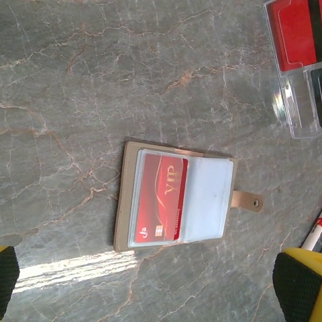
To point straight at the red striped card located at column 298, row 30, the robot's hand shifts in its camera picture up.
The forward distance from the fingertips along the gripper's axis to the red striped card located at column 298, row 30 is 308 millimeters.
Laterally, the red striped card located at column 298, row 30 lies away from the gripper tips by 194 millimeters to the right.
